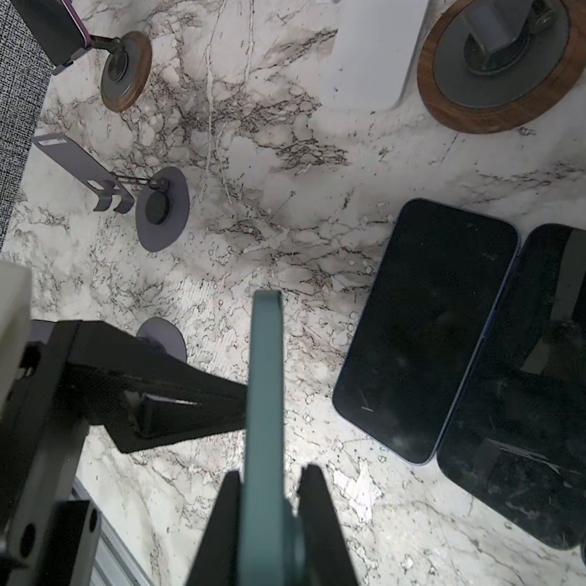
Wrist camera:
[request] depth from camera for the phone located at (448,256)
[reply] Approximately 9.5 in
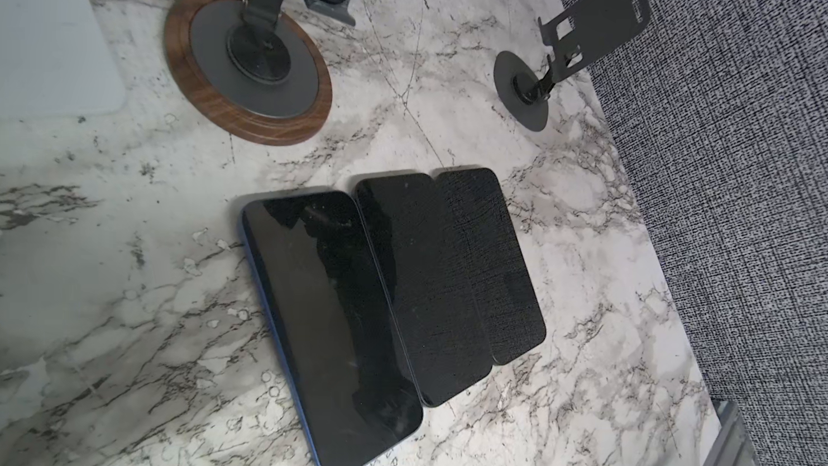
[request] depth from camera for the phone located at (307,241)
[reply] Approximately 8.4 in
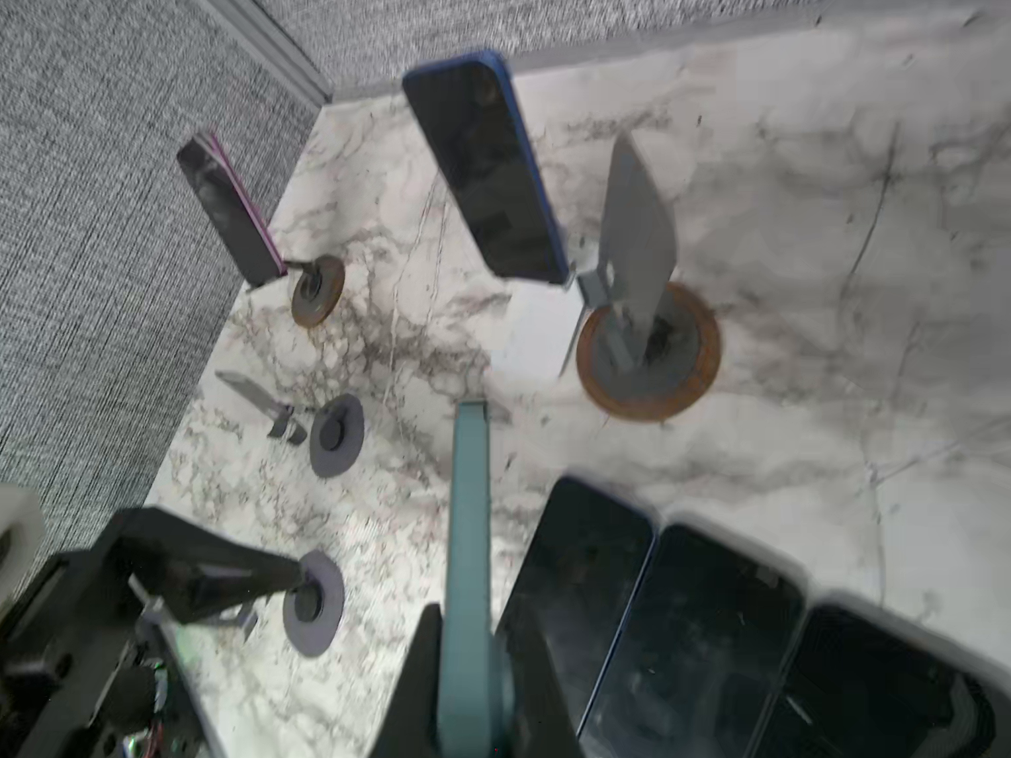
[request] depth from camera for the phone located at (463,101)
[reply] Approximately 9.4 in
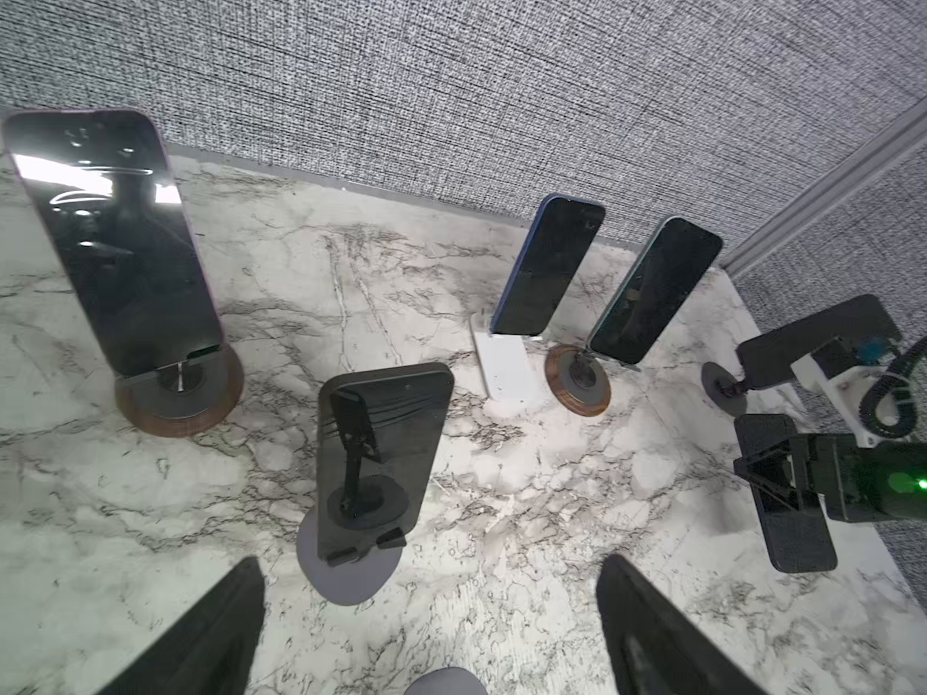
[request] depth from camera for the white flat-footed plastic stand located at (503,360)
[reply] Approximately 18.2 in
